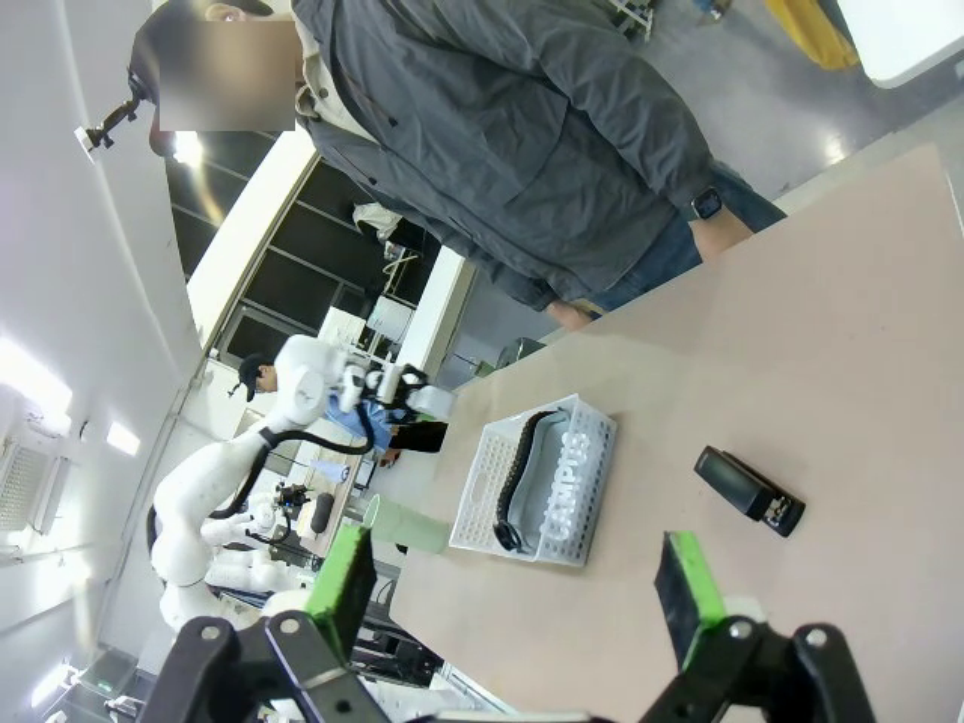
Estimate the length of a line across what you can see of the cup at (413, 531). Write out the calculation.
Real size ≈ 17.1 cm
Endpoints: (366, 512), (447, 546)
Size in the image = √((447 - 366)² + (546 - 512)²) = 88 px
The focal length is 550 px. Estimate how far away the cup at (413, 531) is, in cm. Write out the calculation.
Distance = focal length · real size / size in the image = 550 · 17.1 / 88 = 106.9 cm
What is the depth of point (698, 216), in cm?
61.8
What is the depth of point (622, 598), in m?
0.539
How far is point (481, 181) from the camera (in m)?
0.711
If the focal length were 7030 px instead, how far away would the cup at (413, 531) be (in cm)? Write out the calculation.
Distance = focal length · real size / size in the image = 7030 · 17.1 / 88 = 1366.1 cm
